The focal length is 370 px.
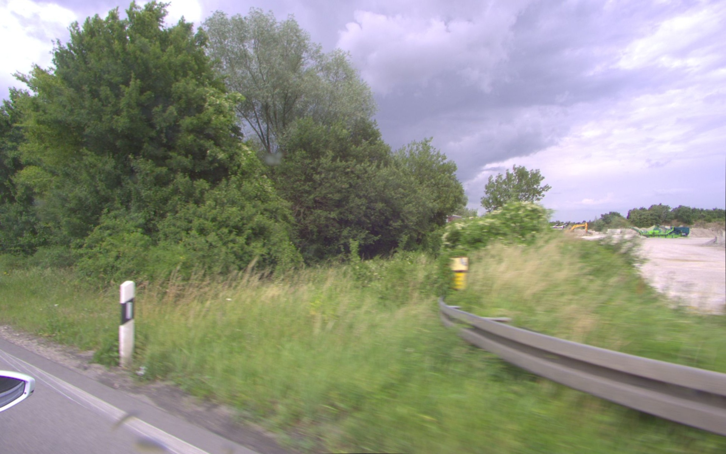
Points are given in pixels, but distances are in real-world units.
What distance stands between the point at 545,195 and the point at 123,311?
44849 mm

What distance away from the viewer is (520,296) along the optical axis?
4984 mm

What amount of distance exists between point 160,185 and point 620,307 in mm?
12760

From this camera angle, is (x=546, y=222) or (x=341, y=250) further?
(x=341, y=250)

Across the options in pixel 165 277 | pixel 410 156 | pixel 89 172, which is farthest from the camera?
pixel 410 156

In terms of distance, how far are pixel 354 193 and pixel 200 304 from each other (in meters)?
13.0

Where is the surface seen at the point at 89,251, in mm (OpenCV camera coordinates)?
(-7902, 484, 10710)

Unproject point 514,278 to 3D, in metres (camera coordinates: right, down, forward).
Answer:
(2.00, 0.57, 4.92)

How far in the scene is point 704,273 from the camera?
2657cm

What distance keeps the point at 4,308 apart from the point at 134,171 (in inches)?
293

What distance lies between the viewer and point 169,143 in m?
13.1

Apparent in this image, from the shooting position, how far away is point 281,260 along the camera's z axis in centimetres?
1153

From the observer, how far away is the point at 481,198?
4437cm

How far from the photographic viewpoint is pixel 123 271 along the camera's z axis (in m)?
10.1

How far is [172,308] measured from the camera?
7.64m

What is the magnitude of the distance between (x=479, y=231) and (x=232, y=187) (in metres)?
8.06

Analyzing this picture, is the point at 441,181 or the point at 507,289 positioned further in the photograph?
the point at 441,181

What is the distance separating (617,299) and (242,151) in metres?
12.1

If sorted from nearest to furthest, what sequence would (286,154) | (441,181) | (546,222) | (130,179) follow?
(546,222) → (130,179) → (286,154) → (441,181)

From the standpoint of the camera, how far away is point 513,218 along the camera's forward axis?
29.9 ft

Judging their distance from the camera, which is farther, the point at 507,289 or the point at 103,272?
the point at 103,272

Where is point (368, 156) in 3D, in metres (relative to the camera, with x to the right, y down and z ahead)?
(0.30, -4.10, 20.59)

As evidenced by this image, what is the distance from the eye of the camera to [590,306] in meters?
4.69
